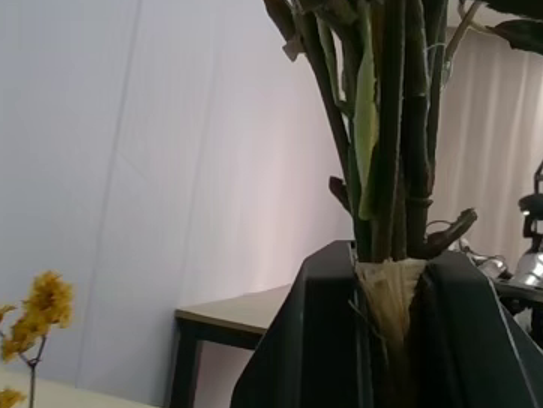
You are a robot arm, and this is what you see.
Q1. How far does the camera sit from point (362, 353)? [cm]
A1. Approx. 6.6 centimetres

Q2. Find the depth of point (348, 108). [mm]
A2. Approx. 87 millimetres

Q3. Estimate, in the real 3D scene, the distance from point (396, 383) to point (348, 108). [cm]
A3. Approx. 3.9 centimetres

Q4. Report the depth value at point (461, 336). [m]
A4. Approx. 0.067 metres

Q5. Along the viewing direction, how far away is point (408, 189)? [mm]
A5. Approx. 85 millimetres

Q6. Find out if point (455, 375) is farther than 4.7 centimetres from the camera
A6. Yes

